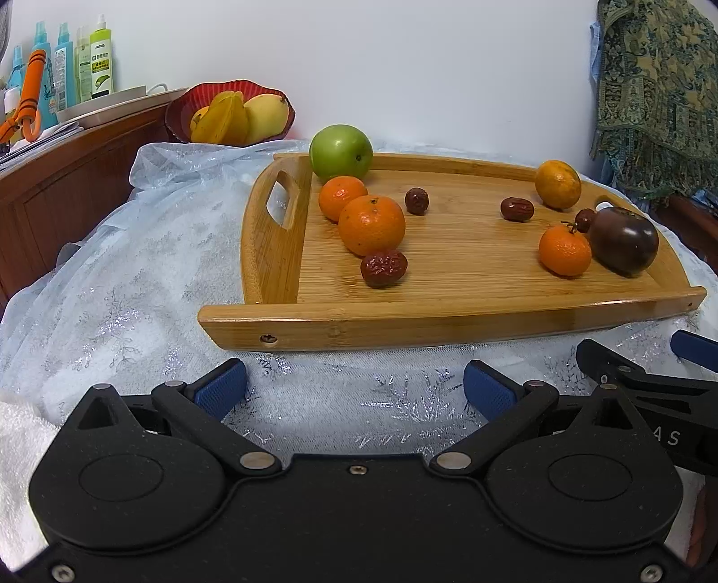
(1) If a vertical crop line were drawn between the stemmed mandarin at pixel (564,250) and the red date, which side, right or left, should you keep to retain the red date?
Solution: left
(2) Which side of the frame, right or left, would you cut away to lose the green apple while keeping the dark purple fruit at pixel (624,240)?
Solution: left
(3) Is the dark purple fruit at pixel (624,240) the wrong answer to 'which is more to the left in this image, the dark purple fruit at pixel (624,240) or the red date?'
Solution: yes
